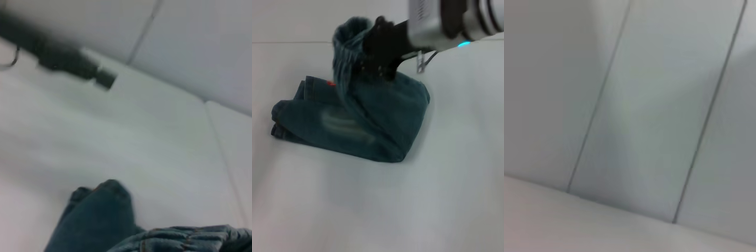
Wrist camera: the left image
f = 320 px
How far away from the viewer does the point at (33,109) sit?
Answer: 463 millimeters
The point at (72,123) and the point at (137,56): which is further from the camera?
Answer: the point at (137,56)
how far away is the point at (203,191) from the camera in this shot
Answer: 492 millimeters
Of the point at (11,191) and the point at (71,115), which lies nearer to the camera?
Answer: the point at (11,191)
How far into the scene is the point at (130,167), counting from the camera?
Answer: 462 millimeters
